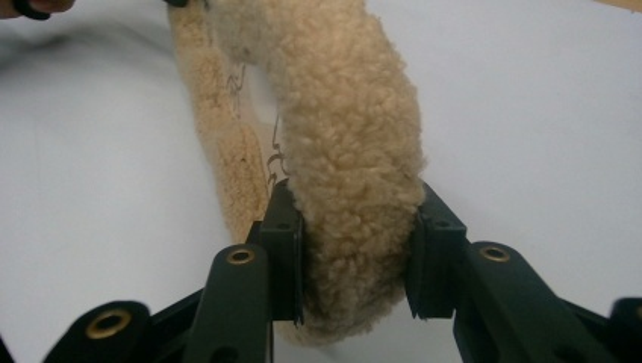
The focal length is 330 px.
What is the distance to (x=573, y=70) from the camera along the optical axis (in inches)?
10.54

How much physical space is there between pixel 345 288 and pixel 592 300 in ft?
0.493

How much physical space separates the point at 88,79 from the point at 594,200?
1.203 feet

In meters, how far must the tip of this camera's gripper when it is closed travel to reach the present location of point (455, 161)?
0.127

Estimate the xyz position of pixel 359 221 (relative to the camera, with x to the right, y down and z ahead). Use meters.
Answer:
(0.009, 0.010, 0.078)

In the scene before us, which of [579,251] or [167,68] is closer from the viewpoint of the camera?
[579,251]

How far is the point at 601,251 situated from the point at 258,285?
0.646ft

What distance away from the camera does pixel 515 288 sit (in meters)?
0.061

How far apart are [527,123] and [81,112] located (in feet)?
1.056

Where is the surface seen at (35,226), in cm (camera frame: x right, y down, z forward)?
(-16.0, 2.5, 18.3)

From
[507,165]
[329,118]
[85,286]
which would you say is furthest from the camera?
[507,165]

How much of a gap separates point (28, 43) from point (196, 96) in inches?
7.85

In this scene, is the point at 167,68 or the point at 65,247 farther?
the point at 167,68

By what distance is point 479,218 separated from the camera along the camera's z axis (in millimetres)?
186

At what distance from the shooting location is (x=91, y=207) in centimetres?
19.0

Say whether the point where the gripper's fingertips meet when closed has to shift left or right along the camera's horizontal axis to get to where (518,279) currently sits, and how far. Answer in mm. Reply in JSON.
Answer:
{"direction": "right", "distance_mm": 29}

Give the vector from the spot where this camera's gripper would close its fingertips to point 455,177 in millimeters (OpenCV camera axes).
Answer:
(74, -9, 90)

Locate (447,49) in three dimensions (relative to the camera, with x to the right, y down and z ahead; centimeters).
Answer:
(11.1, -11.5, 28.6)

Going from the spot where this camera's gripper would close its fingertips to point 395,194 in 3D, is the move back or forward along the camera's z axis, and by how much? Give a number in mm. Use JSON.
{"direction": "back", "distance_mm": 33}

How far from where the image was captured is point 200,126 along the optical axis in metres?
0.216

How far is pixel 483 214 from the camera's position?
0.615 feet

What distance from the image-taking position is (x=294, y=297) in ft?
0.254

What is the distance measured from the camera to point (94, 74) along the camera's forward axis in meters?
0.266

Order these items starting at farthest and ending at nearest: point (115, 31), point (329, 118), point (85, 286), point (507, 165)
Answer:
1. point (115, 31)
2. point (507, 165)
3. point (85, 286)
4. point (329, 118)

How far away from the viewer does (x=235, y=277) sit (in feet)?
0.208

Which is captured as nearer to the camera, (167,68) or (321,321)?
(321,321)

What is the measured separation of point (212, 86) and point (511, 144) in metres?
0.205
